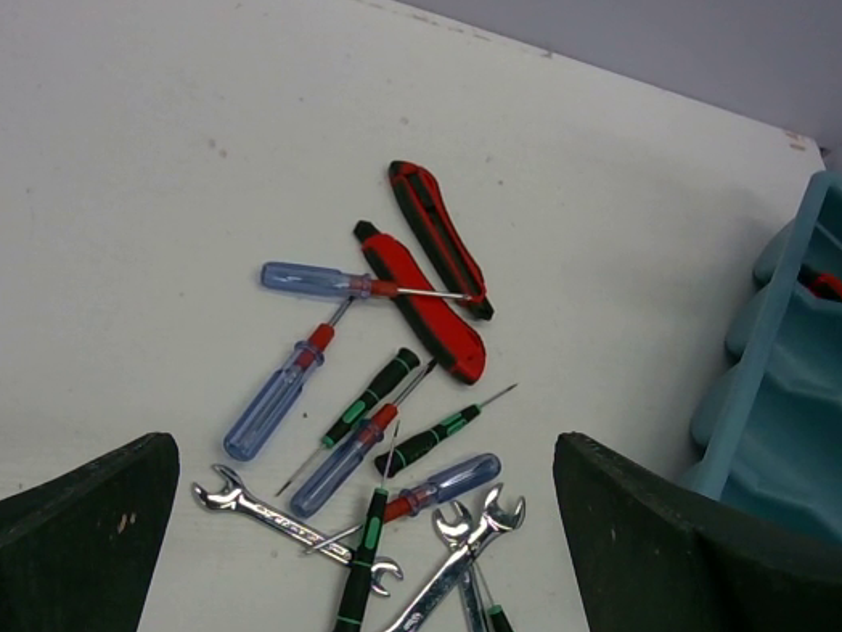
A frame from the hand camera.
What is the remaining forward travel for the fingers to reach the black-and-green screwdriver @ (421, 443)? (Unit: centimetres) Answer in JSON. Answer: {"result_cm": 16.6}
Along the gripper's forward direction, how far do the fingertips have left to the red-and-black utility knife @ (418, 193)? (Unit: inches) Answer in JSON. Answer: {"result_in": 14.6}
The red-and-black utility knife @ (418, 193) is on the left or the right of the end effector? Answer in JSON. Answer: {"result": "right"}
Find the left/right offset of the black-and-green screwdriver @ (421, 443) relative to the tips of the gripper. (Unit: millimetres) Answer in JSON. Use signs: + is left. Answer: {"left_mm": -30}
